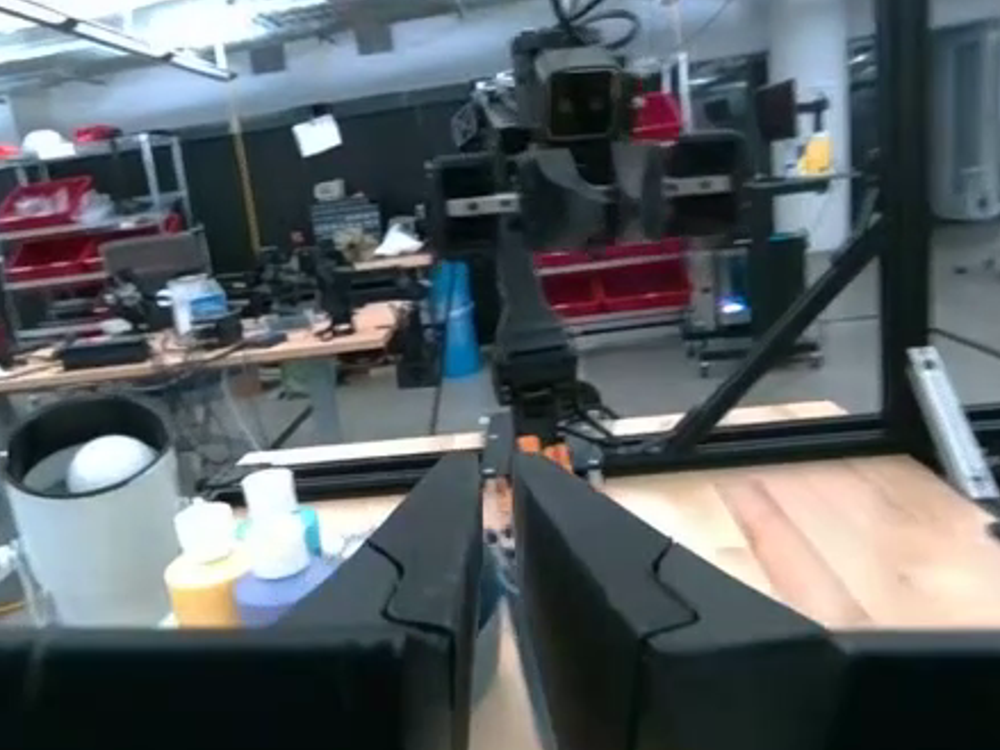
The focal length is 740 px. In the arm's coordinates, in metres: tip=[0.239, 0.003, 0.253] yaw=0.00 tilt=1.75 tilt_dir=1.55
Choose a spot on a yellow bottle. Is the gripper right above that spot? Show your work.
Yellow bottle: at (203, 573)
Where the gripper would land: below the picture
Offset right in the picture ≈ -0.141 m
Offset up in the picture ≈ 0.250 m
Picture right, in the arm's axes = (cos(yaw), sin(yaw)) = (cos(0.00), sin(0.00)) = (1.000, 0.000)
Picture up, in the arm's axes = (-sin(yaw), cos(yaw)) = (0.000, 1.000)
Move = offset right × picture right + offset up × picture up = -0.141 × (1.000, 0.000) + 0.250 × (0.000, 1.000) = (-0.141, 0.250) m
New position = tip + move = (0.239, 0.003) + (-0.141, 0.250) = (0.098, 0.253) m
Length of the move = √((-0.141)² + 0.250²) = 0.287 m
Lined up (within 0.02 m)? 0.287 ≥ 0.02, so no
